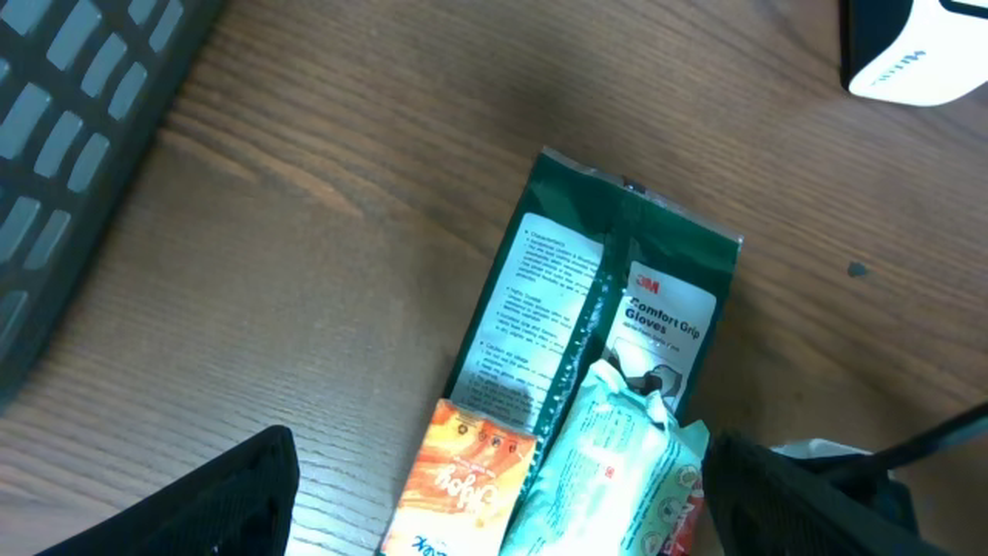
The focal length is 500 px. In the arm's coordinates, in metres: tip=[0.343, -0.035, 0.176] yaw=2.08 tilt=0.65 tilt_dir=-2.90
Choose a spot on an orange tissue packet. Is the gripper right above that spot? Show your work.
Orange tissue packet: pixel (468, 473)
Where the gripper would land: (429, 395)
Gap right in the picture ≈ 0.016 m
Gap up in the picture ≈ -0.033 m
Picture right, in the arm's axes = (cos(yaw), sin(yaw)) = (cos(2.08), sin(2.08)) = (-0.487, 0.873)
Picture up, in the arm's axes = (-sin(yaw), cos(yaw)) = (-0.873, -0.487)
Move = gap right × picture right + gap up × picture up = 0.016 × (-0.487, 0.873) + (-0.033) × (-0.873, -0.487) = (0.021, 0.030) m
New position = tip + move = (0.343, -0.035) + (0.021, 0.030) = (0.364, -0.005) m
Length of the move = √(0.021² + 0.030²) = 0.037 m
Lined up (within 0.02 m)? 0.037 ≥ 0.02, so no
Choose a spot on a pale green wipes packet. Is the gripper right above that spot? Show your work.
Pale green wipes packet: pixel (602, 508)
Where the gripper would land: (429, 395)
Gap right in the picture ≈ 0.084 m
Gap up in the picture ≈ -0.053 m
Picture right, in the arm's axes = (cos(yaw), sin(yaw)) = (cos(2.08), sin(2.08)) = (-0.487, 0.873)
Picture up, in the arm's axes = (-sin(yaw), cos(yaw)) = (-0.873, -0.487)
Move = gap right × picture right + gap up × picture up = 0.084 × (-0.487, 0.873) + (-0.053) × (-0.873, -0.487) = (0.005, 0.099) m
New position = tip + move = (0.343, -0.035) + (0.005, 0.099) = (0.348, 0.064) m
Length of the move = √(0.005² + 0.099²) = 0.099 m
Lined up (within 0.02 m)? 0.099 ≥ 0.02, so no
